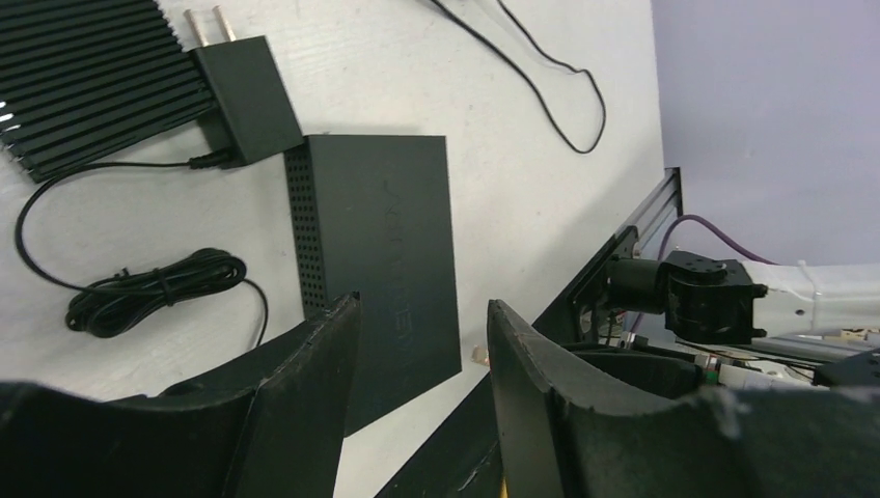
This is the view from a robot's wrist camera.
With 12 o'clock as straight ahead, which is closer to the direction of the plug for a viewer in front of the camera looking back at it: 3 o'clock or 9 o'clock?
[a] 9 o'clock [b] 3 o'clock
b
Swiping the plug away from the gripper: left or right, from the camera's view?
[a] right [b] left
b
